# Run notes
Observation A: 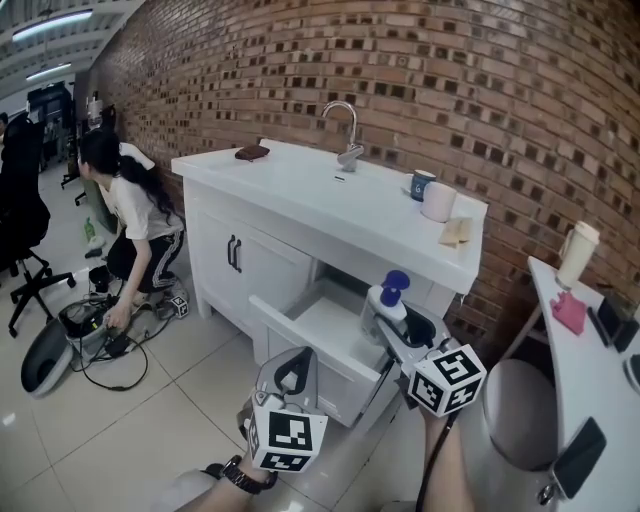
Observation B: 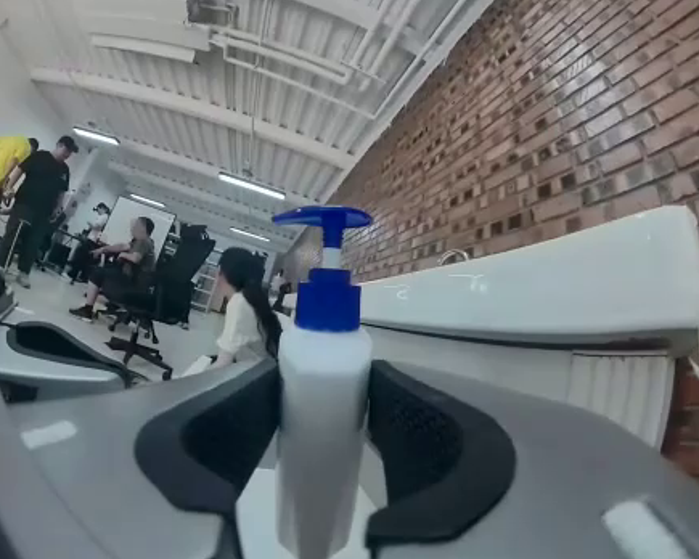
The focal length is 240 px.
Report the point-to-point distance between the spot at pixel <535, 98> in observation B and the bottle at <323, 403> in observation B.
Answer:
They're about 97.8 cm apart.
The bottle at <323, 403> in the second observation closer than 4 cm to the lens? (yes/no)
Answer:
No
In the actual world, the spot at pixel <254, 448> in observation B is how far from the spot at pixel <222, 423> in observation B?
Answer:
About 3.1 cm apart.
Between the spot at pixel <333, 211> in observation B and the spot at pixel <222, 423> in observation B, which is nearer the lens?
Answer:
The spot at pixel <222, 423> in observation B, by the look of it.
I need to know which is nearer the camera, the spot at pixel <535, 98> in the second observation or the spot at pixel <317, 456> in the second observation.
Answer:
The spot at pixel <317, 456> in the second observation, I think.
